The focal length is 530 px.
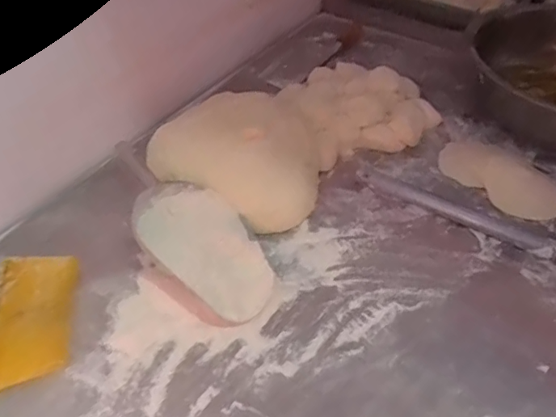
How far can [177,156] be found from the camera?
755mm

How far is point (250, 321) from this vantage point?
0.62m

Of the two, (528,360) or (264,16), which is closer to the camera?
(528,360)

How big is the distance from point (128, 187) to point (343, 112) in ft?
1.19

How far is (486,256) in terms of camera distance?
718mm

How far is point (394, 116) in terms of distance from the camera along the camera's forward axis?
2.848 feet

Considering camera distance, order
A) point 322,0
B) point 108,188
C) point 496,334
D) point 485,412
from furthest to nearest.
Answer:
point 322,0
point 108,188
point 496,334
point 485,412

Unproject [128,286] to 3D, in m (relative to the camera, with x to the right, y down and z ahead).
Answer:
(-0.186, 0.097, 0.653)

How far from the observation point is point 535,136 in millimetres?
893

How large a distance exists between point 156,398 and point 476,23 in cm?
79.2

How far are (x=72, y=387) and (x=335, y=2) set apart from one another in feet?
3.33

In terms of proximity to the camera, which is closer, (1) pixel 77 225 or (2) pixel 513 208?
(1) pixel 77 225

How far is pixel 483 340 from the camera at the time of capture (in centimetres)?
62.9

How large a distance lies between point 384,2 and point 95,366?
0.93 meters

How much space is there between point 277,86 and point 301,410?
2.025 feet

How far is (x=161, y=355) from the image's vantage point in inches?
22.98

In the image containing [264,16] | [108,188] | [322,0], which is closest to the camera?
[108,188]

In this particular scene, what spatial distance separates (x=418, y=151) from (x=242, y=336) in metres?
0.46

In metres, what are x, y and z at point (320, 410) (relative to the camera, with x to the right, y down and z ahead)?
(0.044, 0.212, 0.551)

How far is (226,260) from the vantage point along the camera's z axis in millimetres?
638

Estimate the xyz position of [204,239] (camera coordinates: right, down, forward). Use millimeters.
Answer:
(-93, 39, 664)

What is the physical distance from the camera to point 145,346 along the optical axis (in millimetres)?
591

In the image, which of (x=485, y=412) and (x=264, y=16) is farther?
(x=264, y=16)
